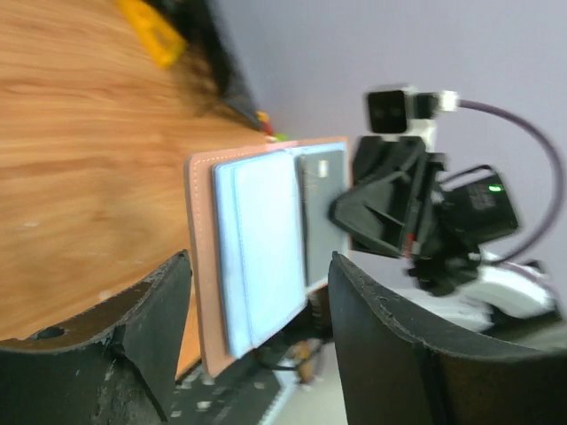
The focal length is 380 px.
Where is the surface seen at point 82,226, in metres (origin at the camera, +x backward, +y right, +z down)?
(-0.394, -0.213, 0.015)

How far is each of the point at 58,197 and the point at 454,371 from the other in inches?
16.48

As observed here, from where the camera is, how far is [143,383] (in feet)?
0.275

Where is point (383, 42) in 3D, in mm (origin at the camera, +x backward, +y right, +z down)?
(-778, 198, -342)

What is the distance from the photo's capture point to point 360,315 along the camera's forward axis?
0.331 ft

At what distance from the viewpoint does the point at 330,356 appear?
73.9 centimetres

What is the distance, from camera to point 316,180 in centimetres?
23.8

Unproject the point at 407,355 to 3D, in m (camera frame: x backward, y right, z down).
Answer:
(-0.070, 0.022, 0.026)

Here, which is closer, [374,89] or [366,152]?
[366,152]

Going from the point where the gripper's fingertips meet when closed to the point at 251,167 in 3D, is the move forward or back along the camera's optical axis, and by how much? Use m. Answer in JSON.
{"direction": "forward", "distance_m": 0.041}

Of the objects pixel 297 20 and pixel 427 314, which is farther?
pixel 297 20

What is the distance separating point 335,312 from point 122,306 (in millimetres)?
71

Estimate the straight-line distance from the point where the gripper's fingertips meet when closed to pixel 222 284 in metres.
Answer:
0.037

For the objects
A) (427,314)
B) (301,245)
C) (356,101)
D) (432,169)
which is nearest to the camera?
(427,314)

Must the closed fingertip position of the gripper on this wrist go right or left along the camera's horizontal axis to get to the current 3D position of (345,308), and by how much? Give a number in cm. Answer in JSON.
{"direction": "right", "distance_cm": 2.8}

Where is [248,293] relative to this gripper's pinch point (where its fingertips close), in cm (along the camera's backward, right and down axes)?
(-4.0, -0.8, 2.1)

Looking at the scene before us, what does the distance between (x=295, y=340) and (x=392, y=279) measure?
0.377m

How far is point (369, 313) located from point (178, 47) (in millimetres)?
668

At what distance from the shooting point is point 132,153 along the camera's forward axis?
0.492m

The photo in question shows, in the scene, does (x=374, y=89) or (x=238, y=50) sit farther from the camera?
(x=238, y=50)

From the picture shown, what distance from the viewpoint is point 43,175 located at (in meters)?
0.376

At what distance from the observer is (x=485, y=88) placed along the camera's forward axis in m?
0.723

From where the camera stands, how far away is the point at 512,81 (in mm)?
704

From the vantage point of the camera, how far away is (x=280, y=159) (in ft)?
0.688

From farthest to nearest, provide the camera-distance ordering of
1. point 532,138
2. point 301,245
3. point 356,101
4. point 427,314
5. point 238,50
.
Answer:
point 238,50 > point 356,101 > point 532,138 > point 301,245 > point 427,314

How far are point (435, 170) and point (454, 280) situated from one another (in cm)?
15.2

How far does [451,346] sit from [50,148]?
438 millimetres
